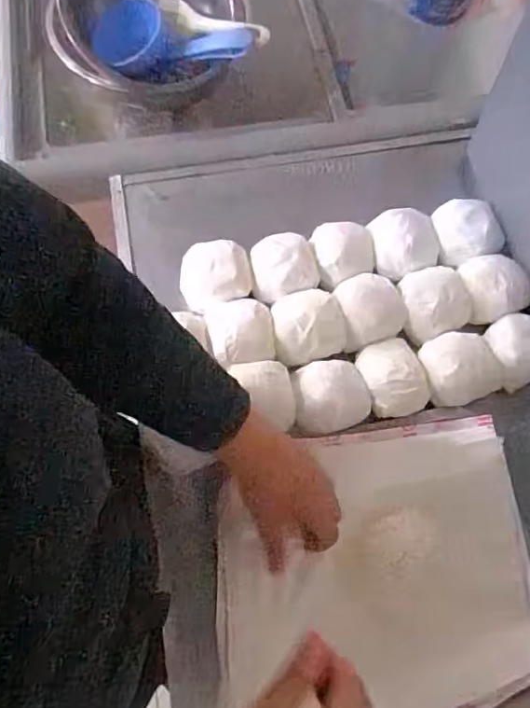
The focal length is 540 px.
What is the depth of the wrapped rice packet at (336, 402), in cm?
56.4
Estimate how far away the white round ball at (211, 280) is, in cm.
60.6
